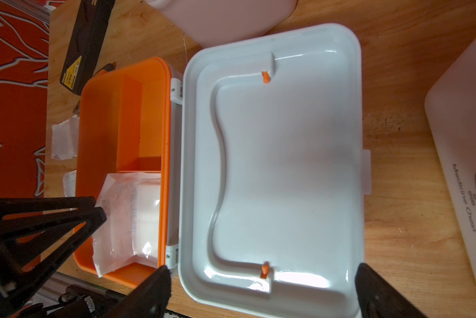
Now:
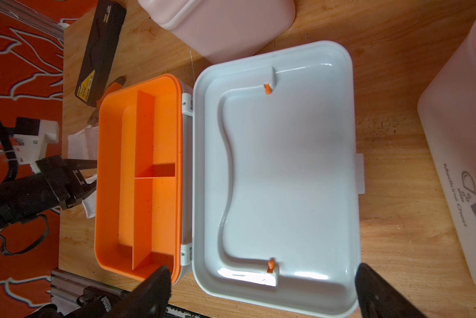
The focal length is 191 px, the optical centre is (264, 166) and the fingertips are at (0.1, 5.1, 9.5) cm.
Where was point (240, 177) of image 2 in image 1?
[233, 173]
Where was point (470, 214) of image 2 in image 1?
out of view
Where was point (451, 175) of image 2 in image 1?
[461, 176]
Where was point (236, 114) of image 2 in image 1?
[231, 104]
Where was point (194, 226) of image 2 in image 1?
[182, 226]
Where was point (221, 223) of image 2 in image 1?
[211, 223]
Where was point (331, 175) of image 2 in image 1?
[332, 174]
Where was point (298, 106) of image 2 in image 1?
[299, 97]
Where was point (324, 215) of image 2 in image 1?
[324, 216]
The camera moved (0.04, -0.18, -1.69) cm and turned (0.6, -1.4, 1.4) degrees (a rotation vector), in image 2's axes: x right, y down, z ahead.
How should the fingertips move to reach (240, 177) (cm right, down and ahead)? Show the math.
Same point in image 1: (233, 173)
Lens distortion: small
Without the rotation = (233, 173) rotated by (-0.6, 1.4, -1.4) degrees = (238, 176)
Parallax in x = 238 − 240 = -2 px, too small to triangulate
Estimated depth ≈ 21.0 cm
Right of the camera = (x − centre x) × depth ÷ focal length = (240 − 264) × 21.0 ÷ 191 = -2.6 cm
Down from the camera = (y − centre y) × depth ÷ focal length = (177 − 166) × 21.0 ÷ 191 = 1.2 cm
From the fingertips = (right, down, depth) − fingertips = (-2.6, 1.2, 21.0) − (0.1, 5.1, 9.5) = (-2.7, -3.9, 11.5) cm
Between the fingers? no
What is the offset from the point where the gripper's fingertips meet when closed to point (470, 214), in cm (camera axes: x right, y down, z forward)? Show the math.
Same point in image 1: out of view, so can't triangulate
Estimated depth ≈ 16.1 cm
Right of the camera ≈ 17.4 cm
Down from the camera ≈ 3.8 cm
From the fingertips = (right, down, depth) − fingertips = (17.4, 3.8, 16.1) − (0.1, 5.1, 9.5) = (17.3, -1.3, 6.6) cm
Between the fingers? no
